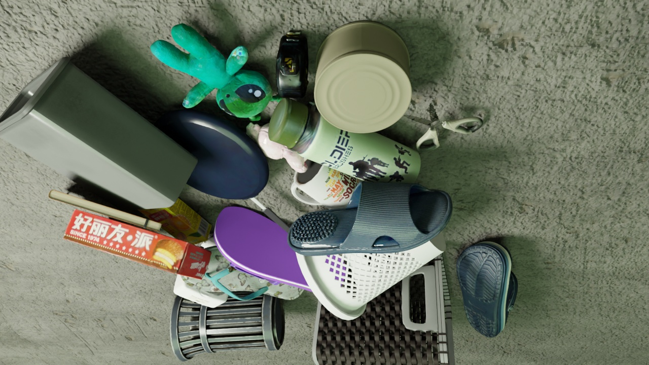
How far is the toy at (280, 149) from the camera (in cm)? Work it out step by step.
Edges: (250, 123), (301, 173)
True size parallel to the image plane ≈ 11.1 cm
Size in the image = sqrt((301 - 250)^2 + (173 - 123)^2) = 71 px
Focal length ≈ 470 px
Depth = focal length * true size / size in the image = 470 * 11.1 / 71 = 73.5 cm
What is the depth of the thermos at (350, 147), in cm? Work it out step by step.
Edges: (271, 116), (416, 179)
True size parallel to the image plane ≈ 23.5 cm
Size in the image = sqrt((416 - 271)^2 + (179 - 116)^2) = 158 px
Depth = focal length * true size / size in the image = 470 * 23.5 / 158 = 69.9 cm
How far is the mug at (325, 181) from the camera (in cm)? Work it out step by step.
Edges: (293, 176), (351, 198)
True size parallel to the image plane ≈ 10.2 cm
Size in the image = sqrt((351 - 293)^2 + (198 - 176)^2) = 62 px
Depth = focal length * true size / size in the image = 470 * 10.2 / 62 = 77.3 cm
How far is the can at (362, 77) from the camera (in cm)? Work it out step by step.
Edges: (362, 20), (362, 133)
True size parallel to the image plane ≈ 14.9 cm
Size in the image = 133 - 20 = 113 px
Depth = focal length * true size / size in the image = 470 * 14.9 / 113 = 62.0 cm
